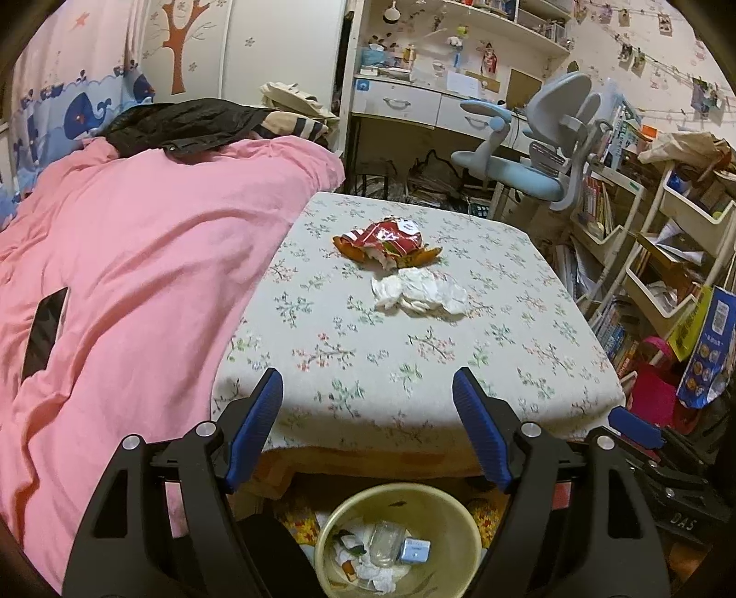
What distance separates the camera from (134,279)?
214 mm

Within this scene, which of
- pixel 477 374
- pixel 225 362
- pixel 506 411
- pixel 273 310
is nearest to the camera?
pixel 506 411

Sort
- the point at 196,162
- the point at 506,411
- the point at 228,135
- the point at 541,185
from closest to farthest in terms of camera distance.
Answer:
the point at 506,411 → the point at 196,162 → the point at 228,135 → the point at 541,185

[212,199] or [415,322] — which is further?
[212,199]

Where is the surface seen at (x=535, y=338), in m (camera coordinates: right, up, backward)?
(0.218, -0.050, -0.316)

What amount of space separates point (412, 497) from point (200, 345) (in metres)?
0.342

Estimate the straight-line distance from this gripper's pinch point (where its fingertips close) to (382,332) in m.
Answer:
0.165

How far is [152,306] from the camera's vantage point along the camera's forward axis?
21.2cm

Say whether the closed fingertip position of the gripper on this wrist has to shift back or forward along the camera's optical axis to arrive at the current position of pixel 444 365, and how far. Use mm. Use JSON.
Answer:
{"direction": "forward", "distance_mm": 139}

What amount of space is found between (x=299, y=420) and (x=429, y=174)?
5.645 ft

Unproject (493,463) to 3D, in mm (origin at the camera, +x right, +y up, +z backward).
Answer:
(38, -49, -68)

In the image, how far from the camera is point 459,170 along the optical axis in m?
1.696

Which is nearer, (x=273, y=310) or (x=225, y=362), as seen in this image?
(x=225, y=362)

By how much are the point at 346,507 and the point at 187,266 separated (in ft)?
1.089

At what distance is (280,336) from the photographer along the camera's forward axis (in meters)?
0.267

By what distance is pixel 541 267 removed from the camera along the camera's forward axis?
47.6cm

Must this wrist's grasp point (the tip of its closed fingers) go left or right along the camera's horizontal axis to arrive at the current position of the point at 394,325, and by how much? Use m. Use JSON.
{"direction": "right", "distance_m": 0.032}

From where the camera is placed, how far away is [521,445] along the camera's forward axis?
0.066 metres

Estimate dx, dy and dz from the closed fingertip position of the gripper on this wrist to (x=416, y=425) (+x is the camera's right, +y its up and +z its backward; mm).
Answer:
(44, -77, -100)

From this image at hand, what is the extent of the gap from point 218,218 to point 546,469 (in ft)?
1.353

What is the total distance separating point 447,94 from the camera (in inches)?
40.88

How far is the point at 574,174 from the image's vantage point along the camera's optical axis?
644mm

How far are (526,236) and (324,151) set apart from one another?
607 mm

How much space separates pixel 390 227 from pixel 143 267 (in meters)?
0.340

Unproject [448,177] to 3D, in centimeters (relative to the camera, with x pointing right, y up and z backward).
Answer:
(52.9, 78.7, -165.8)

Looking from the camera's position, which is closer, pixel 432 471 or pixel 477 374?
pixel 477 374

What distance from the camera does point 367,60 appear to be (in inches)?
43.29
